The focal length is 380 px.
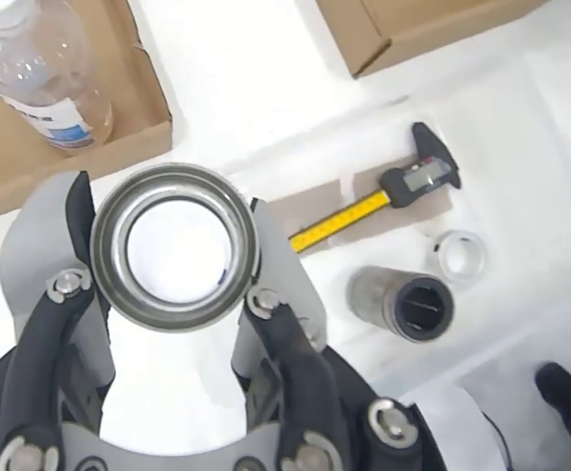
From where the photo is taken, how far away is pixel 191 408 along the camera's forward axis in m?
0.33

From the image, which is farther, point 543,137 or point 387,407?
point 543,137

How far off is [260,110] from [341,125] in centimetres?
8.0

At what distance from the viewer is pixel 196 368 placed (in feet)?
1.08

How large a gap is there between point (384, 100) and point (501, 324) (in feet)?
0.79

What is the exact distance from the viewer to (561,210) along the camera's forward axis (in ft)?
1.46

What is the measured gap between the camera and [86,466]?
58 millimetres

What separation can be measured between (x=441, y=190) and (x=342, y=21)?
18.5cm

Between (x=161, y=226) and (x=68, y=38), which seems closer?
(x=161, y=226)

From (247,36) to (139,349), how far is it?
31.2 centimetres

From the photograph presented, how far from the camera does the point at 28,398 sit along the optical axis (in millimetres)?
62

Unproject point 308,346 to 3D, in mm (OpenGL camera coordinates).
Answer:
(5, -25, -90)

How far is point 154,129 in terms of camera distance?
0.851 ft

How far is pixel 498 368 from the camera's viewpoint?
1284 millimetres

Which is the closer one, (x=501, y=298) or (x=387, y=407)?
(x=387, y=407)

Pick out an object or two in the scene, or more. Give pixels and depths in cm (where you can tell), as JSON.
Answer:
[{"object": "steel bearing ring", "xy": [173, 247]}, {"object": "clear plastic bottle", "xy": [36, 56]}, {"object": "caliper", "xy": [383, 193], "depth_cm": 37.5}, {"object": "small pale ring", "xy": [460, 253]}, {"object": "short metal sleeve", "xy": [403, 303], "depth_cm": 32.8}]

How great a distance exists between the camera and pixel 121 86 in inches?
12.42

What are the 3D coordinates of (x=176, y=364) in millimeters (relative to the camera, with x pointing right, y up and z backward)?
(-94, -115, -326)
